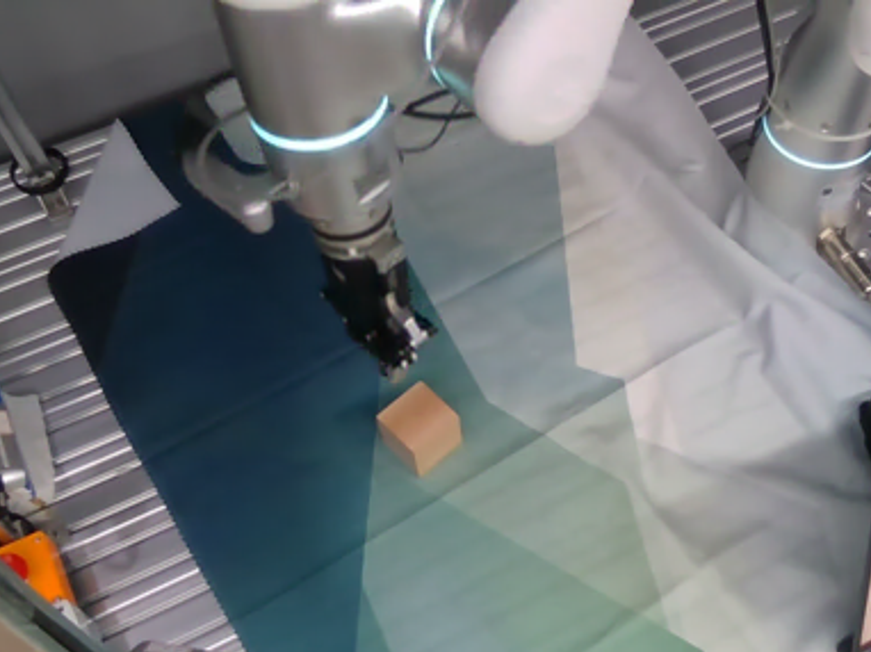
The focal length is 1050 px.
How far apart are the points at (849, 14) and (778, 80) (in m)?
0.140
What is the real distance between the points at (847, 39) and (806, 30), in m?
0.056
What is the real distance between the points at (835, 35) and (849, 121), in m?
0.104
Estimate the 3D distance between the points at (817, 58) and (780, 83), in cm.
6.4
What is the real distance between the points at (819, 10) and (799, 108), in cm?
10.7
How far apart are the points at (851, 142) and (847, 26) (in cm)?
15.4
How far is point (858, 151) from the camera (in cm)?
107.2
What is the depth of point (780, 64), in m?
1.034
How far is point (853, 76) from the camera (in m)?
0.972
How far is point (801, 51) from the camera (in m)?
0.993
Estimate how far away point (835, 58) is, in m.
0.963
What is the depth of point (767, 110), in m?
1.085
